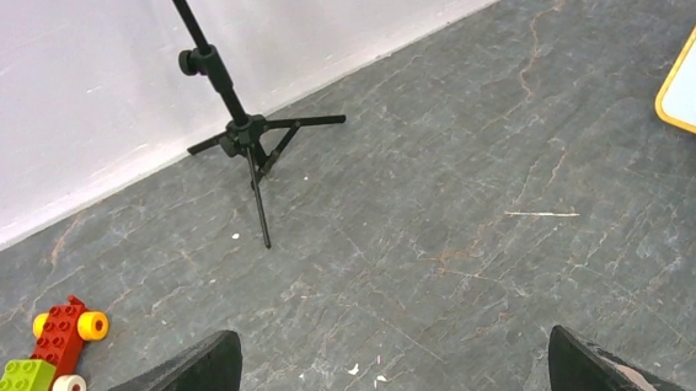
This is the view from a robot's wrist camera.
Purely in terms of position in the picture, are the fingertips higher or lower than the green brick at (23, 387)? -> higher
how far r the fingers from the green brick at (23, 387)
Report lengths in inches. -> 16.9 inches
